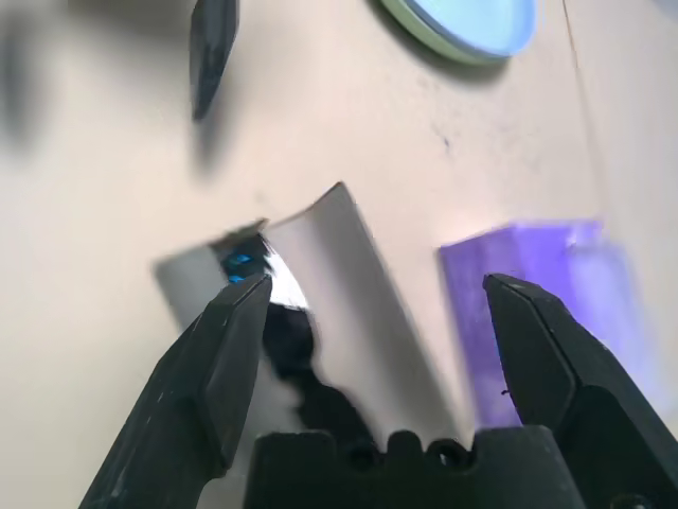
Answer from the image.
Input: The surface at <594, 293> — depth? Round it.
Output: approximately 9 inches
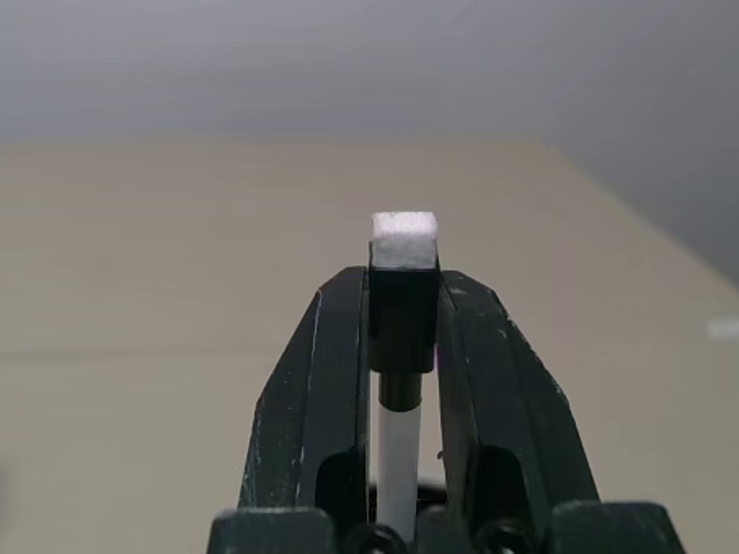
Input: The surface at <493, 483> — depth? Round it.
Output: approximately 3 inches
